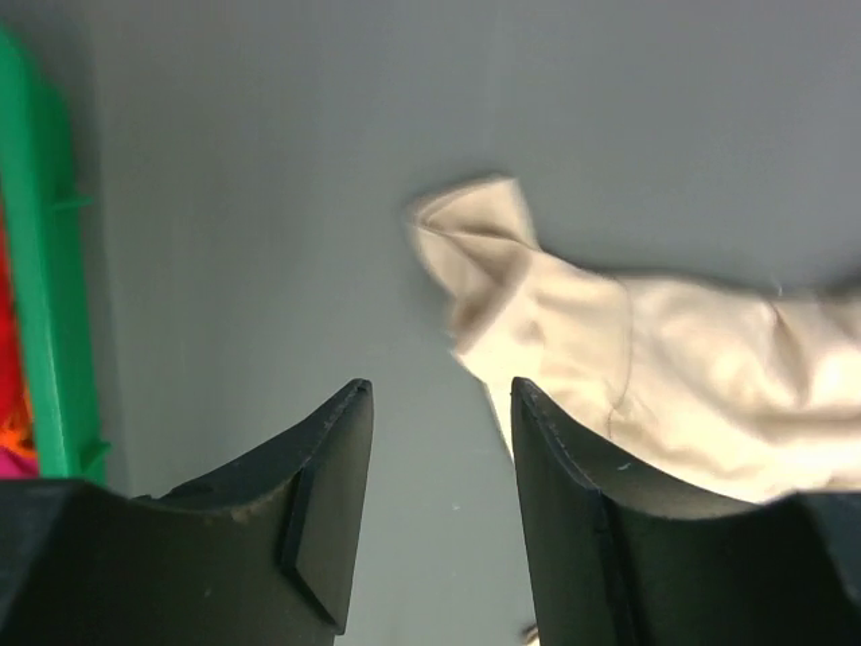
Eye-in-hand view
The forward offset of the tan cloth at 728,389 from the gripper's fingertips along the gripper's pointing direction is 10.0 cm.
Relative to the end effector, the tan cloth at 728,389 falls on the right.
